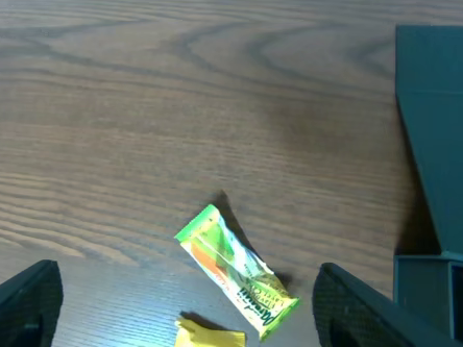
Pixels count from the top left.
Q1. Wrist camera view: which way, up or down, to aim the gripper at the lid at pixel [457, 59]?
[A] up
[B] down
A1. A

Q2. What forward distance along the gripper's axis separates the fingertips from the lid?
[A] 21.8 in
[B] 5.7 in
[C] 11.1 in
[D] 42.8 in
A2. C

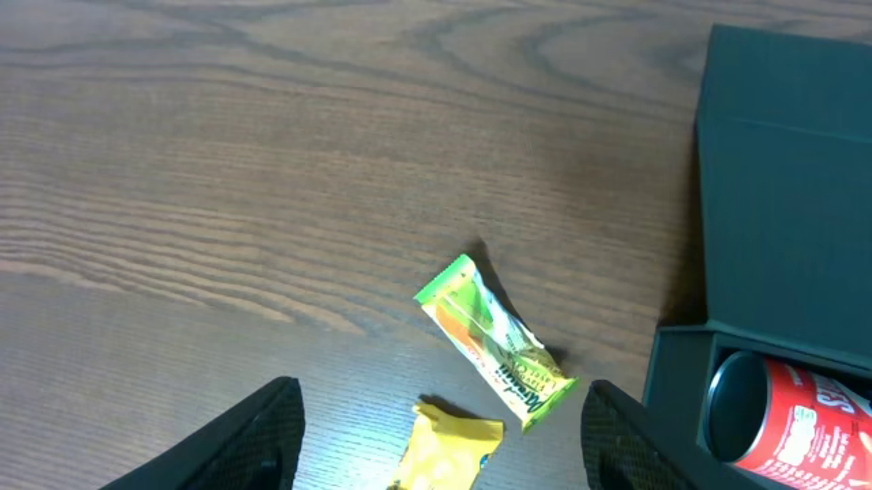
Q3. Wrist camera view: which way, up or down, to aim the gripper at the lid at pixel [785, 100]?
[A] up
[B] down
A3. A

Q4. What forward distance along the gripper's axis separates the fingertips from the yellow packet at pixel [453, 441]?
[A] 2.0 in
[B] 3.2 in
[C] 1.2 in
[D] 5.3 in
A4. D

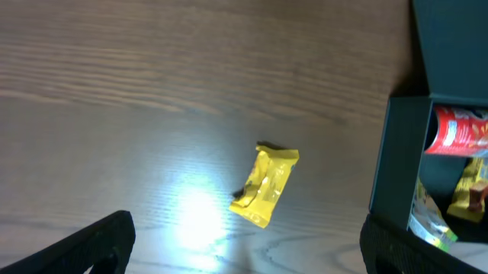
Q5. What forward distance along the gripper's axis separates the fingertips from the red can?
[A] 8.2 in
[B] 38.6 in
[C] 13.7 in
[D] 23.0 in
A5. A

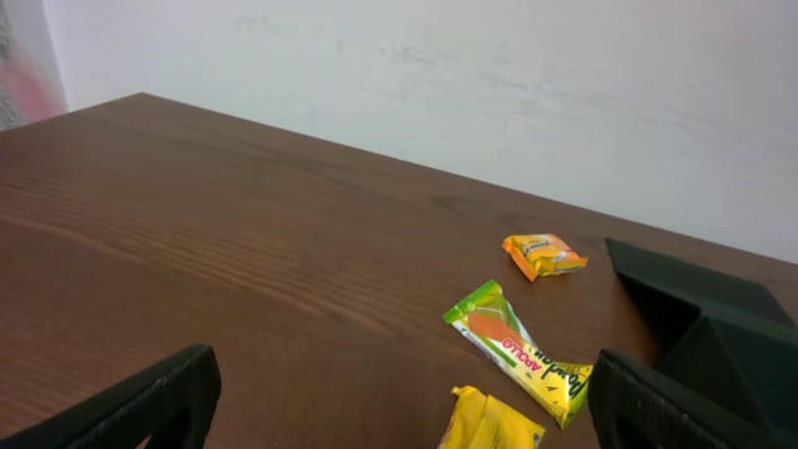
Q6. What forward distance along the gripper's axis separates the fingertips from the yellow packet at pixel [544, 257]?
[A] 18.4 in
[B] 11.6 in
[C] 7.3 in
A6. B

